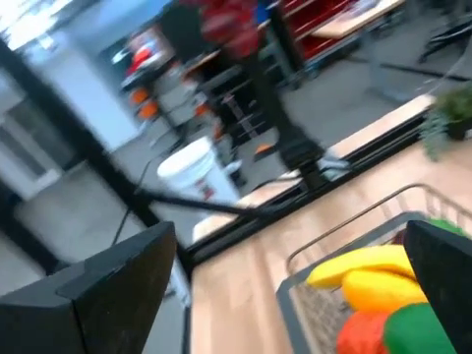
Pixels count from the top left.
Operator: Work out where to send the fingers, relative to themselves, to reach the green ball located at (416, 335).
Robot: right 113 mm; down 147 mm; forward 94 mm
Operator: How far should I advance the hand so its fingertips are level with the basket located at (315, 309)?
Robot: 306 mm
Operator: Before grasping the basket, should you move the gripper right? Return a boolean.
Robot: true
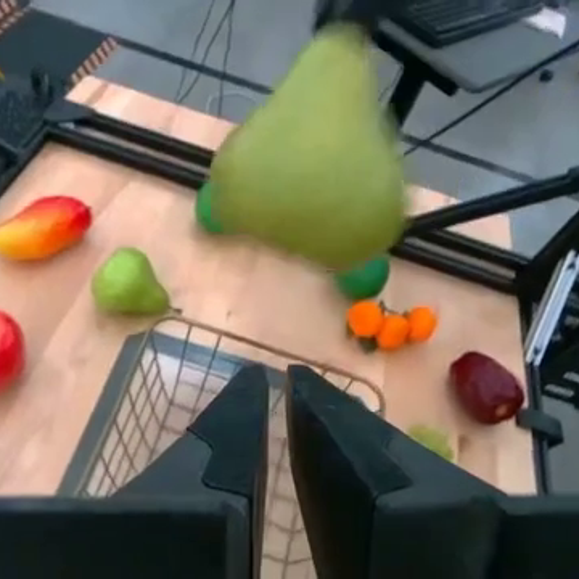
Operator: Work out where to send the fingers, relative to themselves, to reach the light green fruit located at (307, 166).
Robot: right 17 mm; up 36 mm; forward 83 mm
